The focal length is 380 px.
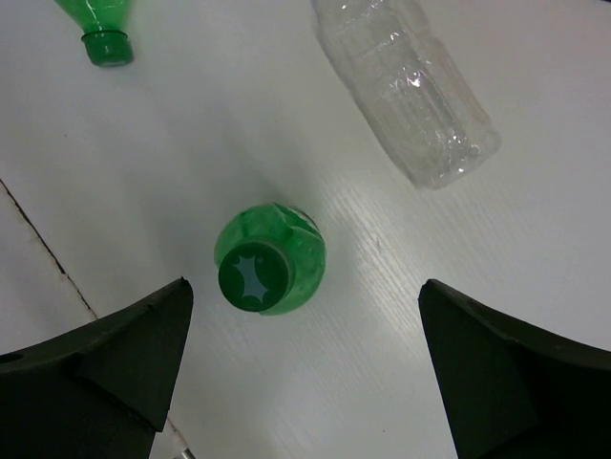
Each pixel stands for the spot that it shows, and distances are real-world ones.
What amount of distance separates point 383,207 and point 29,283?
0.299 meters

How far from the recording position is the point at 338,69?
0.298m

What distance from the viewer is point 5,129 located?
30.3 centimetres

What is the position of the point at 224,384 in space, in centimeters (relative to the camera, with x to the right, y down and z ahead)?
(-7.4, 12.7, 31.5)

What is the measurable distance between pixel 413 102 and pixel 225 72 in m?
0.153

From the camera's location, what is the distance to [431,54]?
29.7 cm

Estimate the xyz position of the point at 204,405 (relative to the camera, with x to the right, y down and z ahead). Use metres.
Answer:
(-0.091, 0.145, 0.316)

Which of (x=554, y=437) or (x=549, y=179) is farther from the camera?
(x=549, y=179)

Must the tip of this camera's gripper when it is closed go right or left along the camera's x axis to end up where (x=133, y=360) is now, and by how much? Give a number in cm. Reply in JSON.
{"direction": "left", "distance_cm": 4.4}

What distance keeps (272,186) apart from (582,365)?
260mm

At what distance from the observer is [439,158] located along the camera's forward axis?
11.90 inches

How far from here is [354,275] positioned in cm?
30.8

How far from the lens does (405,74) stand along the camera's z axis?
29.8 centimetres

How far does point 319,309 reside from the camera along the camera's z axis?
310 mm

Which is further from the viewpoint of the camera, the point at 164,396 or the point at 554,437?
the point at 164,396

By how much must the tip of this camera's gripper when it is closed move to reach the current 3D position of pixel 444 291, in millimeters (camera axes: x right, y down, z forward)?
(48, -2, -21)

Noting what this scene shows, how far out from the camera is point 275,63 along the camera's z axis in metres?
0.298

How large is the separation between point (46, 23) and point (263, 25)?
17.5cm

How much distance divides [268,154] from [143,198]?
109 mm

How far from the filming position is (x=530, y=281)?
0.308m

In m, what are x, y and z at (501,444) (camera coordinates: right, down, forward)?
(0.045, 0.050, 0.088)

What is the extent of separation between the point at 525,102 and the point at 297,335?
0.264 metres

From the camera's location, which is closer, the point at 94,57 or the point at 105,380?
the point at 105,380

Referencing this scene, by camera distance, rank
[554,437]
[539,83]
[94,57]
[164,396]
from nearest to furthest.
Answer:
1. [554,437]
2. [164,396]
3. [94,57]
4. [539,83]

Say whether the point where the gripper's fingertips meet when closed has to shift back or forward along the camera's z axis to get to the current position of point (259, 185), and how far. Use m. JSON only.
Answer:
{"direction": "forward", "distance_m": 0.156}

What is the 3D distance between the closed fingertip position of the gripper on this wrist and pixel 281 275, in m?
0.011

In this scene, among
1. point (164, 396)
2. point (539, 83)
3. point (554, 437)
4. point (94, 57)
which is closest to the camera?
point (554, 437)
